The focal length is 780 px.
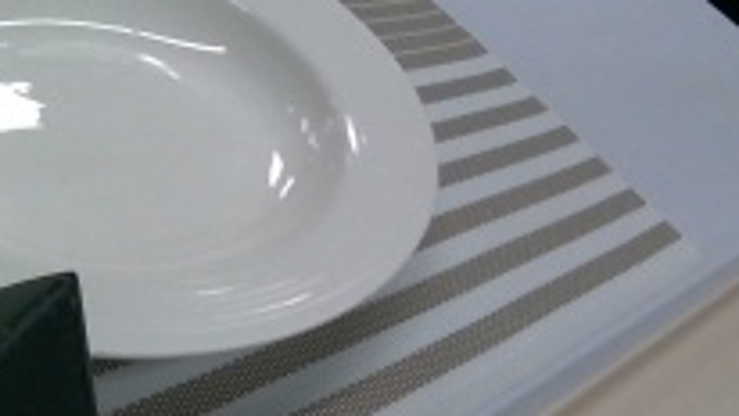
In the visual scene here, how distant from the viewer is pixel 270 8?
31.2 cm

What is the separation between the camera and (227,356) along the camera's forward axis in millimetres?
226

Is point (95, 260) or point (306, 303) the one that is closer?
point (306, 303)

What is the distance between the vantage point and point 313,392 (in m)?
0.227

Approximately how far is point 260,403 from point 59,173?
98 millimetres

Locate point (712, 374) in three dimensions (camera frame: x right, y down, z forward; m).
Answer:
(0.132, 0.064, 0.291)

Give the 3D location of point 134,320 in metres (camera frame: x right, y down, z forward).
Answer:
(-0.056, 0.027, 0.185)

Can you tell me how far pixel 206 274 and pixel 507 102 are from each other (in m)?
0.216

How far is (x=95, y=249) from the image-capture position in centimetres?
23.4

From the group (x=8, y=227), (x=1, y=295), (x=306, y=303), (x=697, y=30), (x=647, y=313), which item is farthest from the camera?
(x=697, y=30)

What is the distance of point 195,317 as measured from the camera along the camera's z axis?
0.630 feet

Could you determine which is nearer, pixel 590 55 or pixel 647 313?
pixel 647 313

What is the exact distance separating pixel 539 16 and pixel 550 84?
7.5cm

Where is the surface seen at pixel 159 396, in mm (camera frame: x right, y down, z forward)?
(-57, 51, 208)

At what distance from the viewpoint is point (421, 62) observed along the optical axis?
1.267 feet

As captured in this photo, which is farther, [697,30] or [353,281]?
[697,30]

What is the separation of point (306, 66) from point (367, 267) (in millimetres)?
105

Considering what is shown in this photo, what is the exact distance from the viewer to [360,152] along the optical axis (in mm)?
269

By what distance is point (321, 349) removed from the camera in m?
0.239

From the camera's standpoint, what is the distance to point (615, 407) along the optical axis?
0.854ft

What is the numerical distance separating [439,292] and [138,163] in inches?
4.41

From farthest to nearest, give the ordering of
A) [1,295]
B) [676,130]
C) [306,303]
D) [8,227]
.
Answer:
[676,130] > [8,227] > [306,303] > [1,295]
